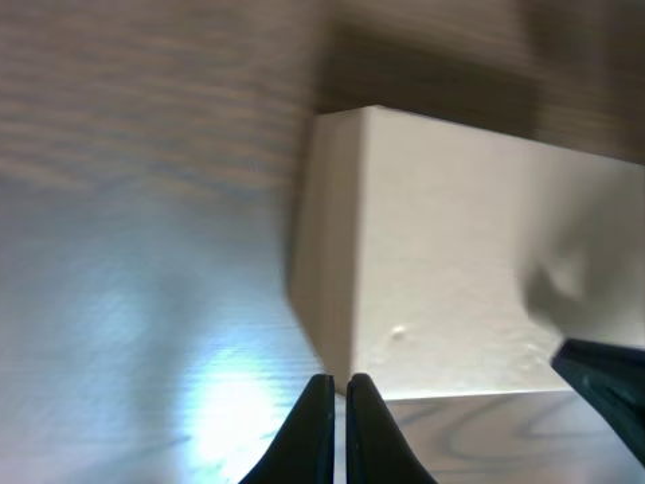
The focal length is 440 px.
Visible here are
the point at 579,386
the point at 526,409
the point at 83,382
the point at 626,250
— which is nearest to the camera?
the point at 579,386

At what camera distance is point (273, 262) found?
314 mm

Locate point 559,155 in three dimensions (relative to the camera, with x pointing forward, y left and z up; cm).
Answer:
(24.4, -13.6, 5.0)

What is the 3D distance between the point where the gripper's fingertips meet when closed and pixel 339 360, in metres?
0.123

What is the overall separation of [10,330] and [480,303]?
28.2 centimetres

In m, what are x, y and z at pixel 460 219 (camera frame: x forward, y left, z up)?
(0.222, -0.071, 0.011)

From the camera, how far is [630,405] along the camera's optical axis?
18.8 cm

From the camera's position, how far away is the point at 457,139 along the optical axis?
0.217 metres

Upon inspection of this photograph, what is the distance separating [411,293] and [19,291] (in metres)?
0.236

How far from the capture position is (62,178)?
0.263 meters

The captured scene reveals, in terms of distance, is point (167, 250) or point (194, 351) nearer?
point (167, 250)

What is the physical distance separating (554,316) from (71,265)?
29.3cm

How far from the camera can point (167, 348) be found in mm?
307

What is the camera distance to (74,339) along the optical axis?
0.940 ft

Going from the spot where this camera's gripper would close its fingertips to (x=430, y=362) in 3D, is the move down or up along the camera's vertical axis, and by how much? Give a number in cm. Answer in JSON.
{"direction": "down", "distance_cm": 2.7}

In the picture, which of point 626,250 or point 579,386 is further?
point 626,250

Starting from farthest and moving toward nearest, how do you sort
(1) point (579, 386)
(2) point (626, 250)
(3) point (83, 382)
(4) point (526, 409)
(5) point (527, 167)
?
(4) point (526, 409) > (3) point (83, 382) > (2) point (626, 250) > (5) point (527, 167) > (1) point (579, 386)

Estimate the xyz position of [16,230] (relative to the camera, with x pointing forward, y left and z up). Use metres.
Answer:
(0.262, 0.181, 0.007)

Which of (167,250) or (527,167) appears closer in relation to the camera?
(527,167)

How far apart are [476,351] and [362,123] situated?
0.132m

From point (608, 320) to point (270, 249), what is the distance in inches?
8.69

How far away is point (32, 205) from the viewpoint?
0.858ft

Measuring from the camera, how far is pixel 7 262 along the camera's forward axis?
265mm

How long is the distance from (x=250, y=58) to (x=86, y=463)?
299mm

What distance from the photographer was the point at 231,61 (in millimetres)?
274

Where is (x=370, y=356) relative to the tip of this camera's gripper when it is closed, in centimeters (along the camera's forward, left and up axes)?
(11.1, -2.0, -2.1)

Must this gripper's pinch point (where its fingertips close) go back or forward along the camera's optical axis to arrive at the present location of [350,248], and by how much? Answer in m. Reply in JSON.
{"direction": "forward", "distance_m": 0.121}
